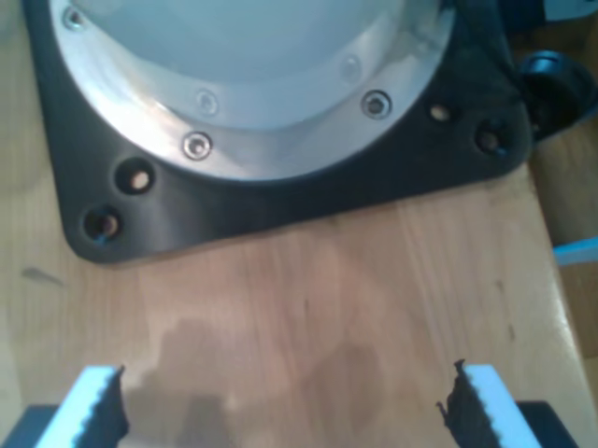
**Question:** the depth at the black mounting plate @ (280, 191)? In m, please.
**Answer:** Depth: 0.162 m.

**Question:** From where this photo was taken, how far away is the point at (526, 87)? In m, please.
**Answer:** That's 0.167 m.

**Question:** If I'm looking through this camera, how far away is the point at (420, 82)? In m, please.
**Answer:** That's 0.160 m.

**Question:** How far does the camera sit from the point at (311, 166)? In m, please.
**Answer:** Roughly 0.159 m from the viewpoint.

**Question:** Has the point at (225, 257) got more than 0.4 m of space between it and the camera? (Y/N)
**Answer:** N.

**Question:** depth from camera for the point at (176, 181)
In m, please.
**Answer:** Close to 0.171 m.

**Question:** depth of the point at (20, 150)
In m, please.
**Answer:** The camera is 0.182 m from the point at (20, 150).

